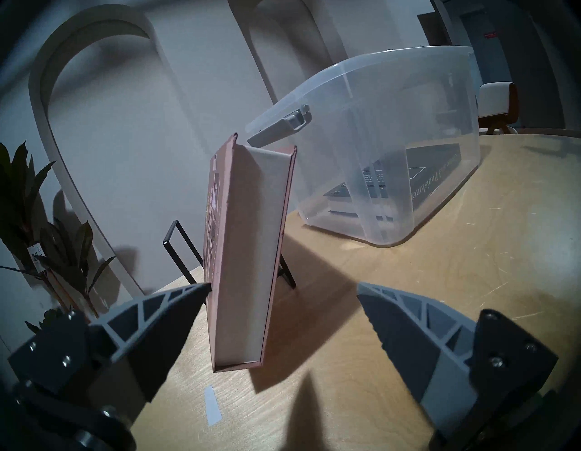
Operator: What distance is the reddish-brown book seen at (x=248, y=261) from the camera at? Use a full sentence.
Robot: Looking through the camera, the reddish-brown book seen at (x=248, y=261) is about 5.8 inches away.
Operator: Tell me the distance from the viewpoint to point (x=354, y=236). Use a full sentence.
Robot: In this image, the depth of point (x=354, y=236) is roughly 13.4 inches.
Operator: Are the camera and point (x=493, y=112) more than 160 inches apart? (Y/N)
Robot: N
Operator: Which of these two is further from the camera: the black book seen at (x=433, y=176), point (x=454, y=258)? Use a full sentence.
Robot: Measured from the camera, the farther of the black book seen at (x=433, y=176) and point (x=454, y=258) is the black book seen at (x=433, y=176).
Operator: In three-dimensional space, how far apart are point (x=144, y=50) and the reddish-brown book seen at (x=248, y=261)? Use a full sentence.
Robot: The Euclidean distance from point (x=144, y=50) to the reddish-brown book seen at (x=248, y=261) measures 66.3 inches.
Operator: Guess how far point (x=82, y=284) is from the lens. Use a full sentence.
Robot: From where the picture was taken, point (x=82, y=284) is about 35.3 inches away.
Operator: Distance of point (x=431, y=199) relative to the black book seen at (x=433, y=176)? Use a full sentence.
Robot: The distance from the black book seen at (x=433, y=176) to point (x=431, y=199) is 1.3 inches.
